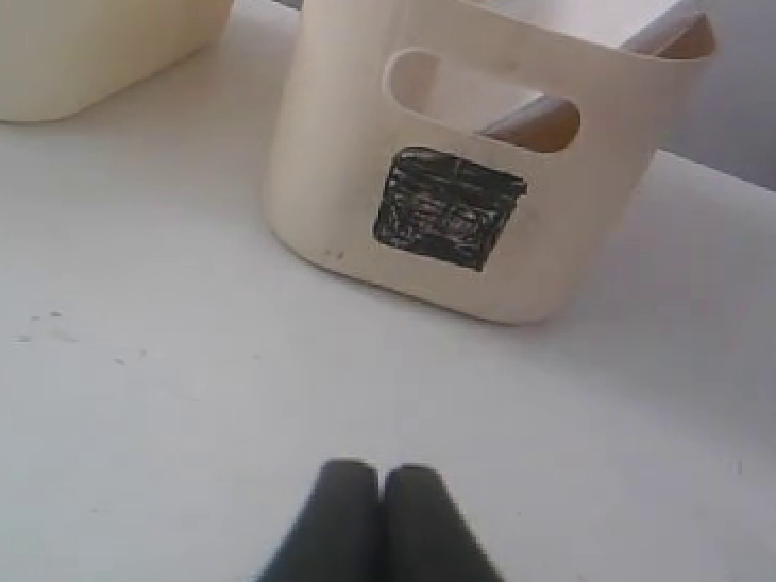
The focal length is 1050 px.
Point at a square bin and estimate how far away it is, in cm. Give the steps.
Pixel: (483, 143)
Edges: (300, 32), (653, 150)
Size in the image = √((653 - 300)² + (150 - 32)²) = 372 px
Real size ≈ 15.3 cm
Depth = focal length × real size / size in the image = 1050 × 15.3 / 372 = 43.2 cm
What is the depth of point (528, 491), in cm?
40.0
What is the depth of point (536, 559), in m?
0.37
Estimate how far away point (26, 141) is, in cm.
50.5
